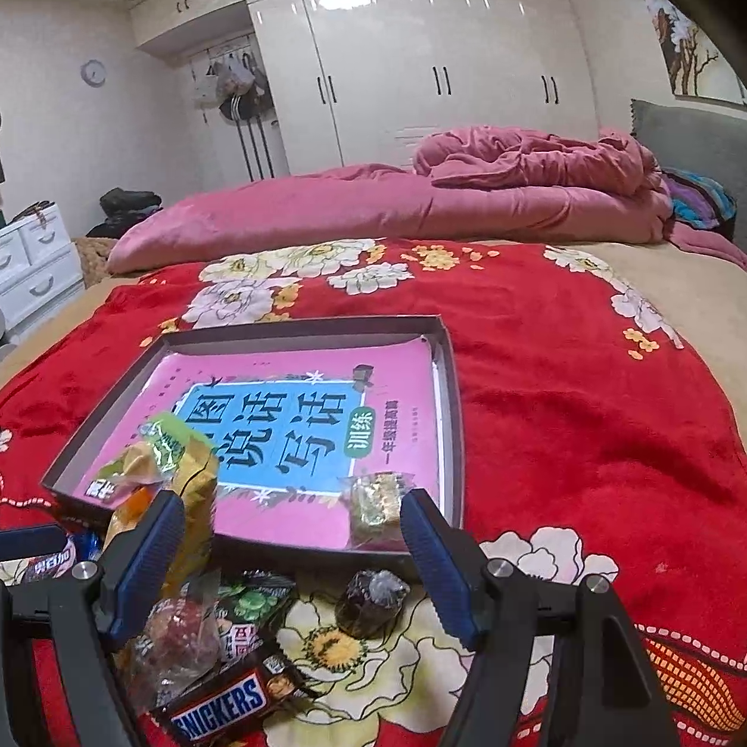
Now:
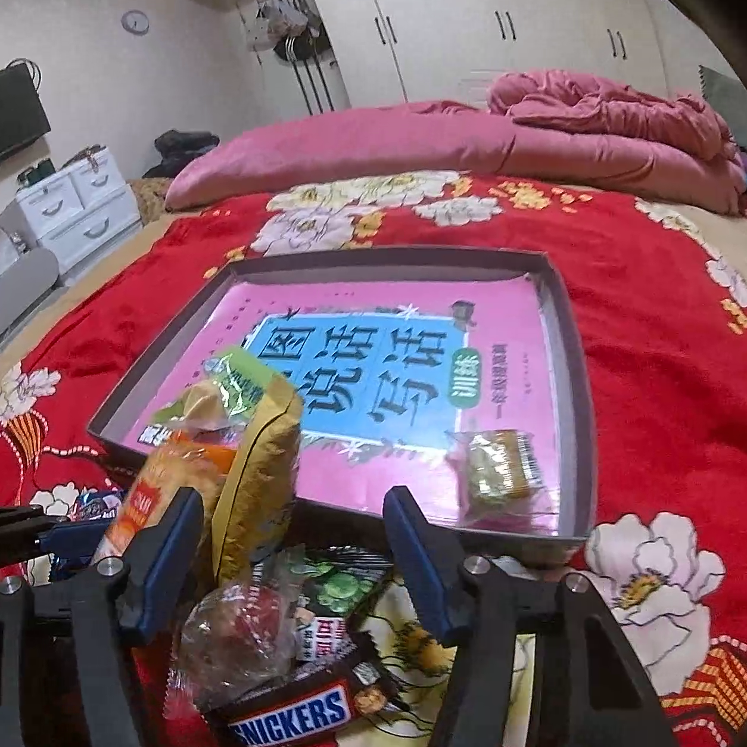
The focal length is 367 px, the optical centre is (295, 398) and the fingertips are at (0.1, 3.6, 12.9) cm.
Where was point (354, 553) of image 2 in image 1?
[263, 576]
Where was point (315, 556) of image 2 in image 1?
[231, 579]
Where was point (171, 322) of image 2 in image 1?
[111, 389]
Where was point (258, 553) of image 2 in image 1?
[185, 576]
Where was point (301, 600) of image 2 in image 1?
[221, 613]
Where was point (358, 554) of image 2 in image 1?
[267, 577]
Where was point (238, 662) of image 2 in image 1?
[174, 661]
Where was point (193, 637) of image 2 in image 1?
[139, 641]
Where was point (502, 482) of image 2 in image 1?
[379, 514]
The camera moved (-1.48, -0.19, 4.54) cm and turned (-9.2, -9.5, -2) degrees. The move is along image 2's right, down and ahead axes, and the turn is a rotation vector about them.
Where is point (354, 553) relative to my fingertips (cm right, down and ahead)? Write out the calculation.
Same point in image 1: (263, 576)
Lens distortion: too large to triangulate
Estimated depth ~ 14.8 cm
Right of the camera ~ 2.6 cm
Down from the camera ~ 6.7 cm
From the fingertips = (right, down, depth) - fingertips = (2.6, 6.7, 14.8) - (0.1, 3.6, 12.9) = (2.5, 3.1, 1.9) cm
Between the fingers? no
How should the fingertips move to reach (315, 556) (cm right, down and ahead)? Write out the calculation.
Same point in image 1: (231, 579)
Lens distortion: too large to triangulate
Estimated depth ~ 15.0 cm
Right of the camera ~ 0.9 cm
Down from the camera ~ 6.9 cm
From the fingertips = (right, down, depth) - fingertips = (0.9, 6.9, 15.0) - (0.1, 3.6, 12.9) = (0.8, 3.3, 2.1) cm
Between the fingers? no
